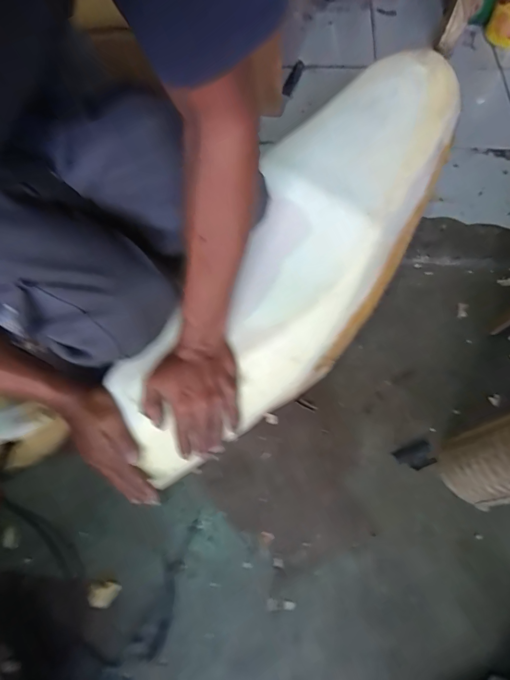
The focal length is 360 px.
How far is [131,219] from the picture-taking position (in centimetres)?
47.0

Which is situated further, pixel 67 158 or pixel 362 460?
pixel 362 460

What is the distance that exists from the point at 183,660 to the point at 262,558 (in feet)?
0.443

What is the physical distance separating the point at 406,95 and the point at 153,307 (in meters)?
0.458

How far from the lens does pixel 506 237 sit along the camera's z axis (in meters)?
0.664

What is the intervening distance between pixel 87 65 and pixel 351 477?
61.8cm

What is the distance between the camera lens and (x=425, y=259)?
654mm

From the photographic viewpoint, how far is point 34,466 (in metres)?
0.510

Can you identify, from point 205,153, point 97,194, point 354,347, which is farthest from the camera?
point 354,347

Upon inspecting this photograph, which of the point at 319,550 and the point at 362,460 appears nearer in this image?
the point at 319,550

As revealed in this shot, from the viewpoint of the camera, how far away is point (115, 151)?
0.456m

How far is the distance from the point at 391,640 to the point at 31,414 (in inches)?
21.19

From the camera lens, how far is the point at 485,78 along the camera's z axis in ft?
2.831

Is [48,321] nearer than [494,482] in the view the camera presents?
Yes

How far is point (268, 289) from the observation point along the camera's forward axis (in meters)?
0.484

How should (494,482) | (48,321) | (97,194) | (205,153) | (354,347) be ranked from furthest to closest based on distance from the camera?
(354,347)
(97,194)
(494,482)
(48,321)
(205,153)

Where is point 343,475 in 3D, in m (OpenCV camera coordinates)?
(0.122, 0.187, 0.499)

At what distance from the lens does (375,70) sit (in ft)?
1.671

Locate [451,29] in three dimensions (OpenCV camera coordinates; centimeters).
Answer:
(44.7, -70.8, 82.2)

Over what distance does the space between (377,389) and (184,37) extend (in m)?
0.478

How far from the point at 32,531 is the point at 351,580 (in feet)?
1.356

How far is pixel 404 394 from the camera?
547 millimetres

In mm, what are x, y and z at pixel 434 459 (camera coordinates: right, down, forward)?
(248, 165, 499)
